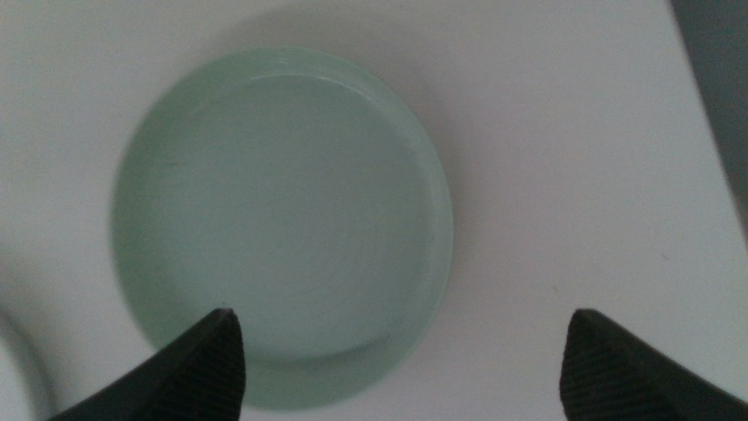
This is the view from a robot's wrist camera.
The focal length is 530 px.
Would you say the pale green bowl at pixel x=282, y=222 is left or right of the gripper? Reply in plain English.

Hmm, left.

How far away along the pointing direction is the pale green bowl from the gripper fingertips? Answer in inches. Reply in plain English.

That'd be 6.9 inches.

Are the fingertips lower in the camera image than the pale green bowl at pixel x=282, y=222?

Yes.

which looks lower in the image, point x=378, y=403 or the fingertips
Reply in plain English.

Point x=378, y=403 is lower in the image.

